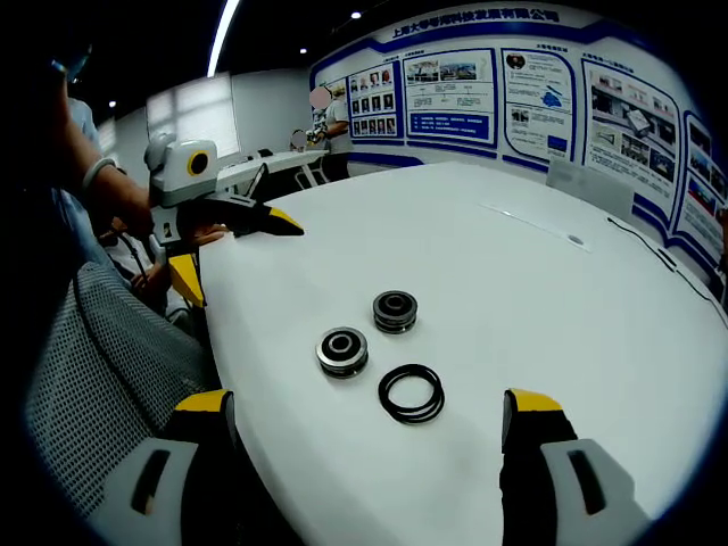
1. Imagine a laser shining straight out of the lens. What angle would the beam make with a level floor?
34°
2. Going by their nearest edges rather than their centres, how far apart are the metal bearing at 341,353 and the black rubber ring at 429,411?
1.8 cm
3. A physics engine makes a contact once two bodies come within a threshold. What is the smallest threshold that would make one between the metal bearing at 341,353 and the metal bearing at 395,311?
2.6 cm
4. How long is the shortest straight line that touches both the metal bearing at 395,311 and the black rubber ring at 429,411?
3.9 cm
